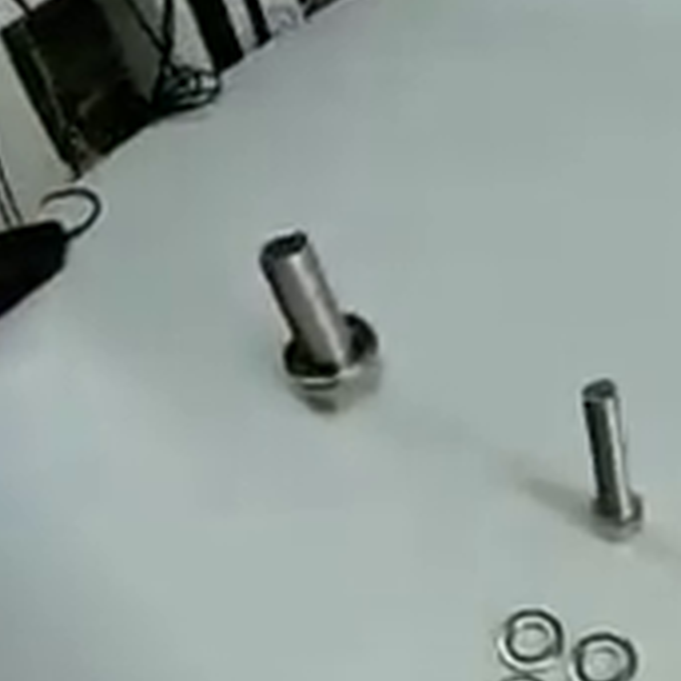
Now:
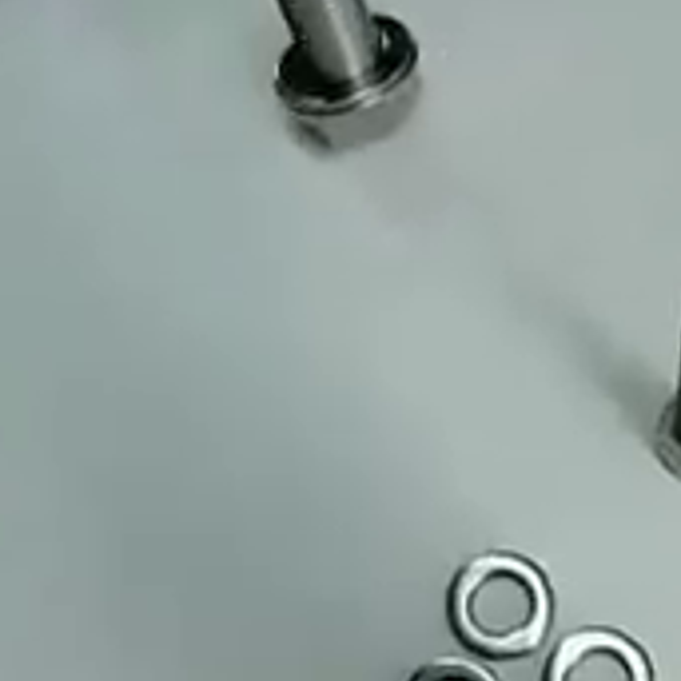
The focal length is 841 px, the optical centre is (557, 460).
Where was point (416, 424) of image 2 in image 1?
[445, 557]
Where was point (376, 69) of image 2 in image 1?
[352, 352]
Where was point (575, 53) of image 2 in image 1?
[474, 309]
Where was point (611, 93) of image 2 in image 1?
[505, 330]
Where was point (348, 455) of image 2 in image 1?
[407, 587]
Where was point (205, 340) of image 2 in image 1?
[286, 545]
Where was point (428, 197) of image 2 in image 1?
[408, 424]
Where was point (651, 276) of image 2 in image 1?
[563, 435]
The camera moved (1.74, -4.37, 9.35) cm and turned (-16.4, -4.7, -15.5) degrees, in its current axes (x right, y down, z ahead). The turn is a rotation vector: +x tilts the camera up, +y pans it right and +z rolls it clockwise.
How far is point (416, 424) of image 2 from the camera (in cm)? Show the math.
In image 1: (445, 557)
Lens distortion: small
Without the rotation = (445, 557) rotated by (16.4, 4.7, 15.5) degrees = (524, 293)
Disparity in y = 293 - 424 = -131 px
Pixels from centre = 293 - 460 = -167 px
Depth = (focal length × move down - pixels from centre × move ahead) / disparity = (841 × (-4.37) - (-167) × 9.35) / (-131) = (-3675.17 - (-1561.45)) / (-131) = -2113.72 / (-131) = 16.1 cm
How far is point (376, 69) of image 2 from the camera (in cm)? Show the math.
In image 1: (352, 352)
Lens distortion: too large to triangulate
Depth ≈ 18.4 cm
